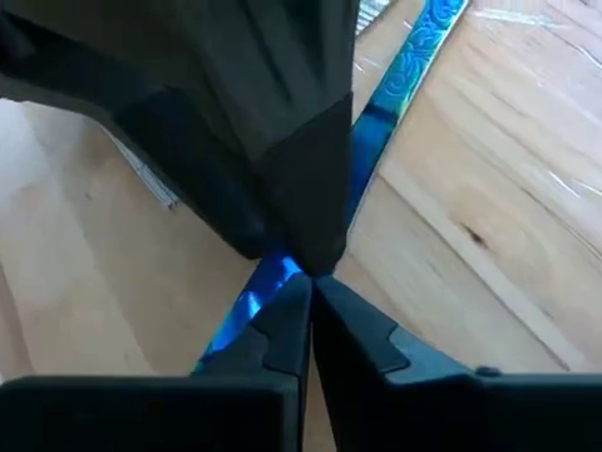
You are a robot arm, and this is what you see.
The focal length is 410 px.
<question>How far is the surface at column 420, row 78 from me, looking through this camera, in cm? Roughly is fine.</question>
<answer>13 cm.</answer>
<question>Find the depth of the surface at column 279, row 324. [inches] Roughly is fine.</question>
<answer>3 in.</answer>
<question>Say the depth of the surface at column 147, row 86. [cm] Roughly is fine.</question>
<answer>11 cm.</answer>
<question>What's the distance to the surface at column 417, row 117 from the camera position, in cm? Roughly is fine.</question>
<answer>12 cm.</answer>
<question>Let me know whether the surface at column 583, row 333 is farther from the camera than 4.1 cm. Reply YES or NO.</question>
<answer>YES.</answer>
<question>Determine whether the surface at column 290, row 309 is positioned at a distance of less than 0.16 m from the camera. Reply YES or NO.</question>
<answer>YES.</answer>
